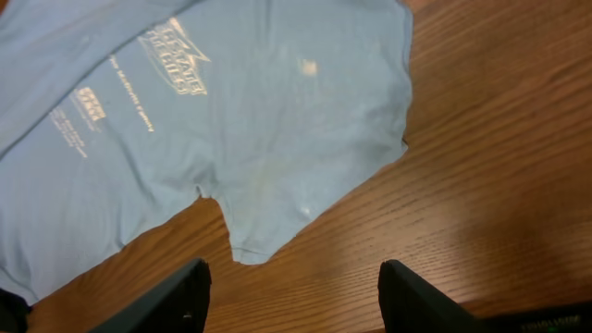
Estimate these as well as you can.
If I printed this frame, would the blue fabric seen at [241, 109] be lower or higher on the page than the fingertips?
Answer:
Higher
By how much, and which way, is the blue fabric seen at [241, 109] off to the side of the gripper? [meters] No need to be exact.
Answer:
Left by 0.06 metres
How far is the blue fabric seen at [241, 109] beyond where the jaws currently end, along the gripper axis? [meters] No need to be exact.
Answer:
About 0.24 metres
